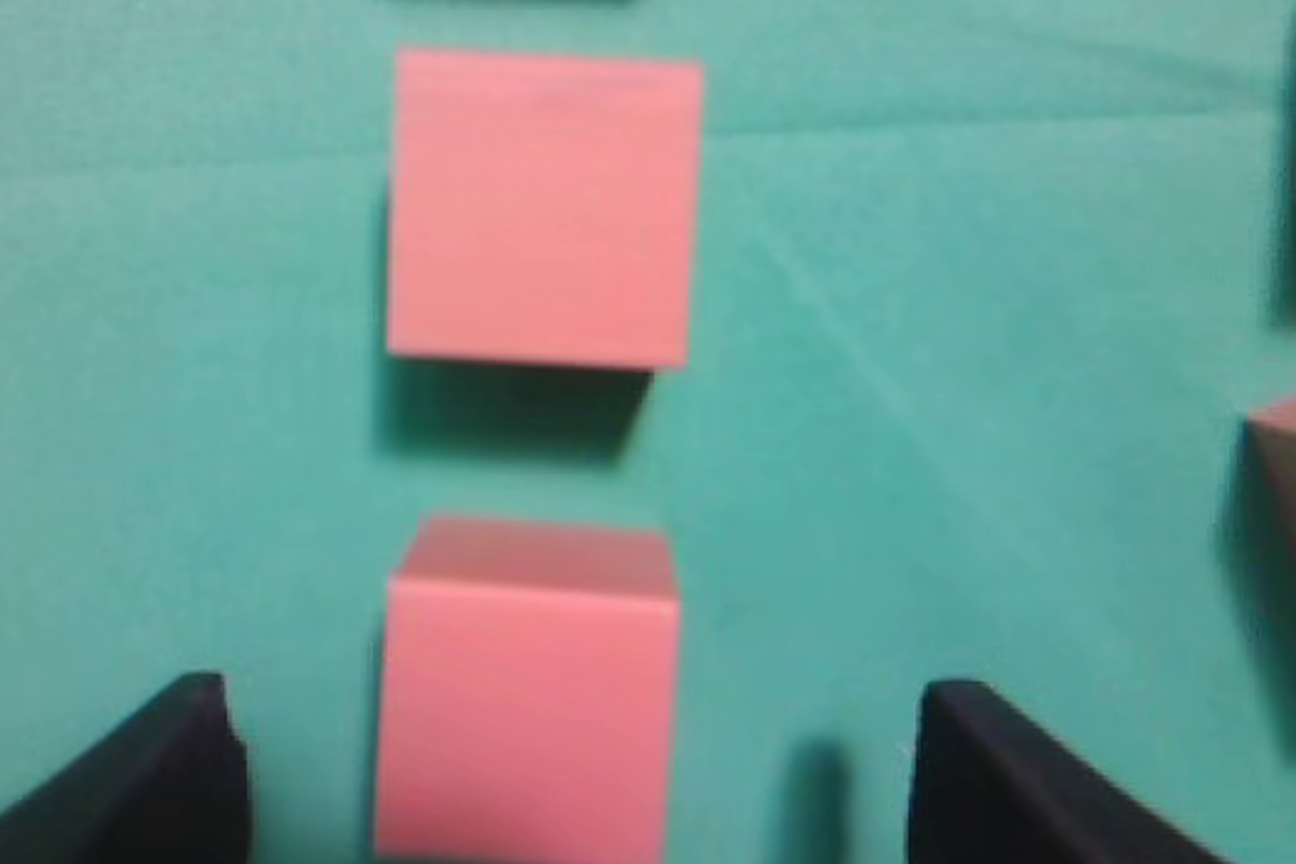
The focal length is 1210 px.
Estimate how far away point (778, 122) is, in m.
0.147
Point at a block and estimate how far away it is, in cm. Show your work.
Position in the image: (534, 630)
Edges: (384, 686), (673, 707)
Size in pixels = sqrt((673 - 384)^2 + (707 - 686)^2) = 290 px
Real size ≈ 3.0 cm
Distance from the camera = focal length * real size / size in pixels = 1210 * 3.0 / 290 = 12.5 cm
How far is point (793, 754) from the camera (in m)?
0.157
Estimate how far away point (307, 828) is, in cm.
16.0
